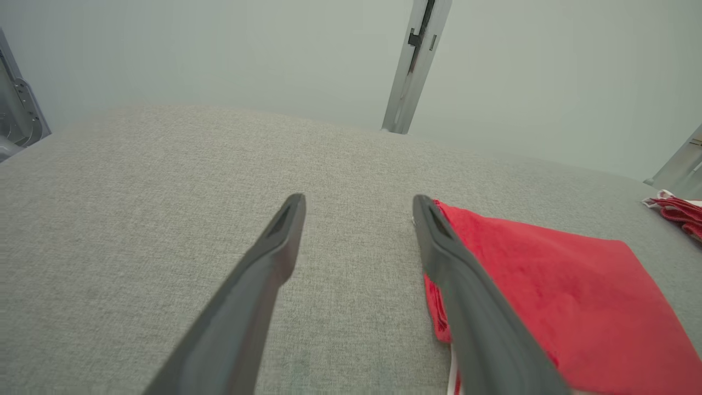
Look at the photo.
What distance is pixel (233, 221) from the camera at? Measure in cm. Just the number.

22.8

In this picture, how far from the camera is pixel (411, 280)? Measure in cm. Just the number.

21.4

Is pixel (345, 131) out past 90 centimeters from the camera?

No

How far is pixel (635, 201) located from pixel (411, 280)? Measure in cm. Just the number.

47.0

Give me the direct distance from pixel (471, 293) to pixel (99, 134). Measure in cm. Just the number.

42.3

